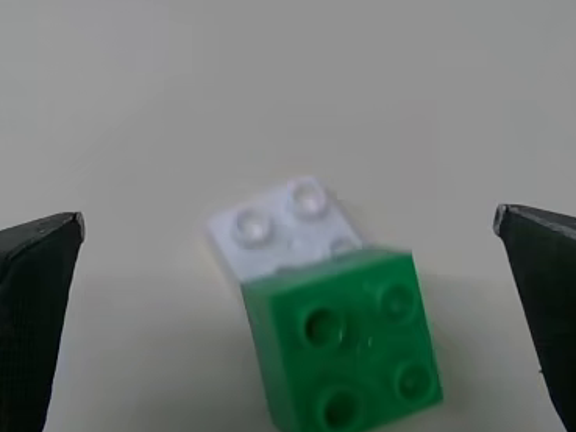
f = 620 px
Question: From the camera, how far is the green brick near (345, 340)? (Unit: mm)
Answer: Estimated at 118 mm.

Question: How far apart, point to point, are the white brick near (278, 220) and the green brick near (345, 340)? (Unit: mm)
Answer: ~48 mm

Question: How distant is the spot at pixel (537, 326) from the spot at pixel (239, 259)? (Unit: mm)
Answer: I'd say 73 mm.

